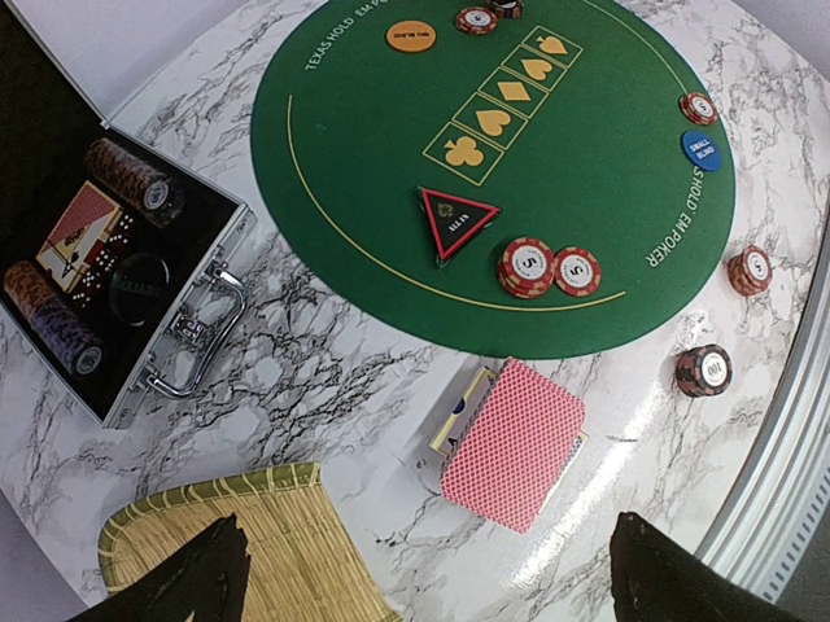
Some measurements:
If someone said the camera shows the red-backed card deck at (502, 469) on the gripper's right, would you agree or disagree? Agree
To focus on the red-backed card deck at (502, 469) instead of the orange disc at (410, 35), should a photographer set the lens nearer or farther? Nearer
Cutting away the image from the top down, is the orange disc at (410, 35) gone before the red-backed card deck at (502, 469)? Yes
